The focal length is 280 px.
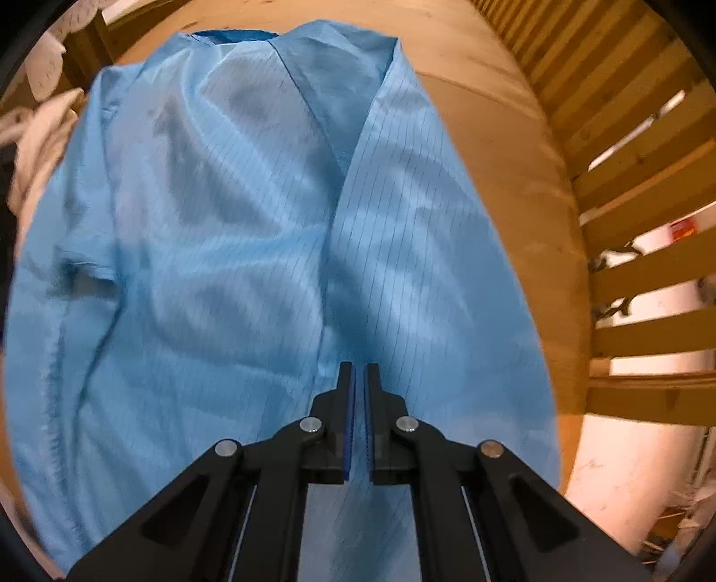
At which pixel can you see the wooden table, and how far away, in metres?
(506, 179), 0.187 metres

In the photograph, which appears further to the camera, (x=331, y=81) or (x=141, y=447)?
(x=331, y=81)

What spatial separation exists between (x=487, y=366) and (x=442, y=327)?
43mm

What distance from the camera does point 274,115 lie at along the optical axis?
6.34 inches

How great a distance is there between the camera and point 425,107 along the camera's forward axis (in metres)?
0.16

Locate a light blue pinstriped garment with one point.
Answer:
(251, 251)

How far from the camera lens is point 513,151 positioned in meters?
0.20

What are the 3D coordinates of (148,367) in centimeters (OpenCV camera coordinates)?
(-12.7, 4.1, 13.0)

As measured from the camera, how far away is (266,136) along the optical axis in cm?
15.9

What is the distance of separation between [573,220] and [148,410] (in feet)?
1.21

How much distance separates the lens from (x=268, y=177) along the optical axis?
0.504ft

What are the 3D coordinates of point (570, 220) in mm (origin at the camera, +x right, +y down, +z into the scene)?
(199, -74, 192)

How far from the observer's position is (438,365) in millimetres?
139

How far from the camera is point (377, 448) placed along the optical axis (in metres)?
0.07

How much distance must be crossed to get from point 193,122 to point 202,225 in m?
0.09

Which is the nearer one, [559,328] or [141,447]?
[141,447]

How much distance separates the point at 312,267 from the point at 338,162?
2.91 inches

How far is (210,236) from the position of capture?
14.5 cm

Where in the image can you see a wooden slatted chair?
(636, 188)
